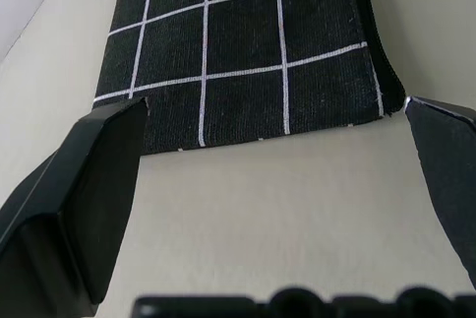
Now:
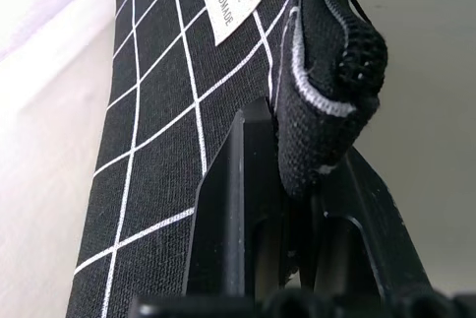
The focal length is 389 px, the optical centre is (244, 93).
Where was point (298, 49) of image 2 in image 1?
moved
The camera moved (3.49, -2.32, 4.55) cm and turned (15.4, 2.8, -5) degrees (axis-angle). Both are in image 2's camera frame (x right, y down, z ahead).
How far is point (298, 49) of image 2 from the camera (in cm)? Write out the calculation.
Same point in image 1: it moved, so can't triangulate
Estimated depth ≈ 6.6 cm
